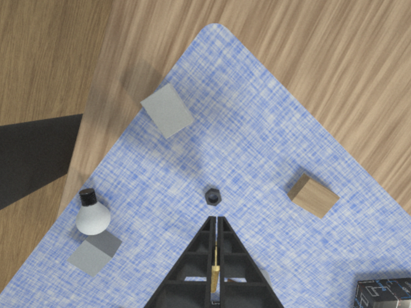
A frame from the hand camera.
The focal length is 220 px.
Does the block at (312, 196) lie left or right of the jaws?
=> right
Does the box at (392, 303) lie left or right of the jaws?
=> right
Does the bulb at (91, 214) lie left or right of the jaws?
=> left
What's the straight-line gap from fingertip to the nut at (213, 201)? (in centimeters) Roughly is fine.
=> 5
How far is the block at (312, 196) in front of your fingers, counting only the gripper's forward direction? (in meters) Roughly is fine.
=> 0.04
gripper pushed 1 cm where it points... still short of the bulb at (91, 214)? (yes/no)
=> Yes.
